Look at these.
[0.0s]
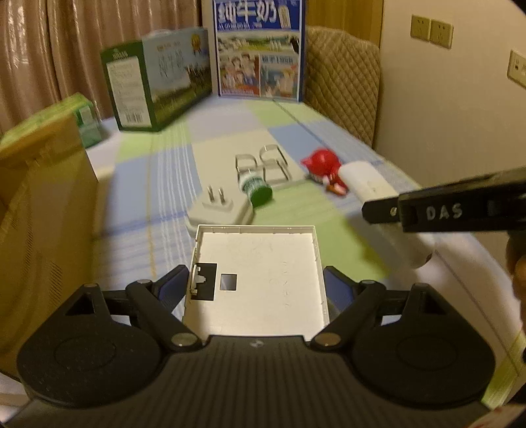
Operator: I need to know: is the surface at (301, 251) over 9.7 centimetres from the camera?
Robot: Yes
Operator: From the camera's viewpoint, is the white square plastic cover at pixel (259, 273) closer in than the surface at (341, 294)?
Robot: No
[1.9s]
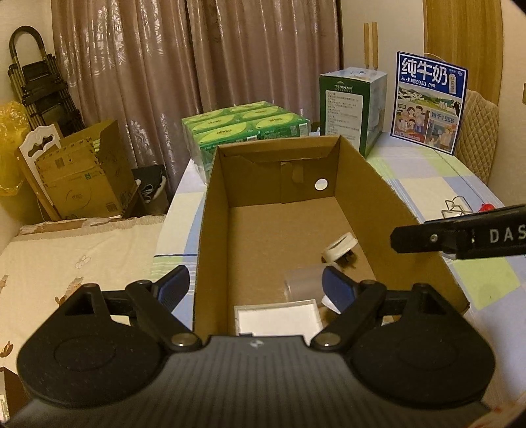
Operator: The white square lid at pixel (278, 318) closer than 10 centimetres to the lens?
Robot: No
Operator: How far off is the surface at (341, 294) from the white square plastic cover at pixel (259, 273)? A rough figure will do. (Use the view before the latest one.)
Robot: 6 centimetres
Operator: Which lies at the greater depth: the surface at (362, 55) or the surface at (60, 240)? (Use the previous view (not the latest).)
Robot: The surface at (362, 55)
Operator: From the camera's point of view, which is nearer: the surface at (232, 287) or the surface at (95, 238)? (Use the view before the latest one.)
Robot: The surface at (232, 287)
